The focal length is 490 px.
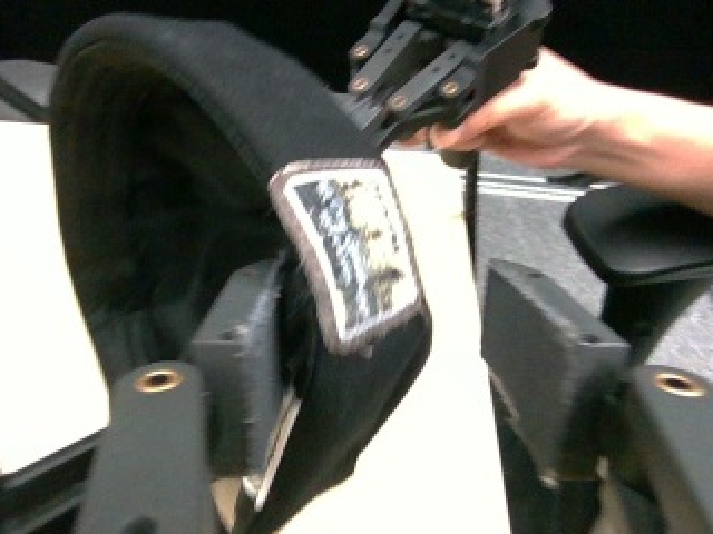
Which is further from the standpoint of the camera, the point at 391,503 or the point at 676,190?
the point at 676,190

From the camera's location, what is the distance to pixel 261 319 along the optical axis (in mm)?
80

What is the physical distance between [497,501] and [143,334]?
205mm

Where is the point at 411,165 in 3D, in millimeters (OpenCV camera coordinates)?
(49, -91, 437)

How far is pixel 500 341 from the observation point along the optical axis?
0.10 metres

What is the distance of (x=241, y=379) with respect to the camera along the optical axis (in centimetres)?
7.3

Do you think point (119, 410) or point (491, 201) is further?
point (491, 201)

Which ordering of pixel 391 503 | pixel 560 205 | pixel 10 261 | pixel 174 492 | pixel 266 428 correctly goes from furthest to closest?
pixel 560 205, pixel 10 261, pixel 391 503, pixel 266 428, pixel 174 492

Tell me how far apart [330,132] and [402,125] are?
110 millimetres

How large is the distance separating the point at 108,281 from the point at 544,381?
0.19m

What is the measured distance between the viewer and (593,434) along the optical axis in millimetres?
75

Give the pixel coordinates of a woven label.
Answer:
(355,252)

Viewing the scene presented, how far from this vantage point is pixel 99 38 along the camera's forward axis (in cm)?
12.2

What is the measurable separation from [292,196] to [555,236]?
1384 mm

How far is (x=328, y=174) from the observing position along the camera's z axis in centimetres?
10.9

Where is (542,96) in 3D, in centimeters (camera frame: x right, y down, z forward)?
(10.0, -9.2, 26.3)

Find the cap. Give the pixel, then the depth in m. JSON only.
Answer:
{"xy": [194, 156], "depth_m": 0.183}

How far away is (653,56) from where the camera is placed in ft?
3.91

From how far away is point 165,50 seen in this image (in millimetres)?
95
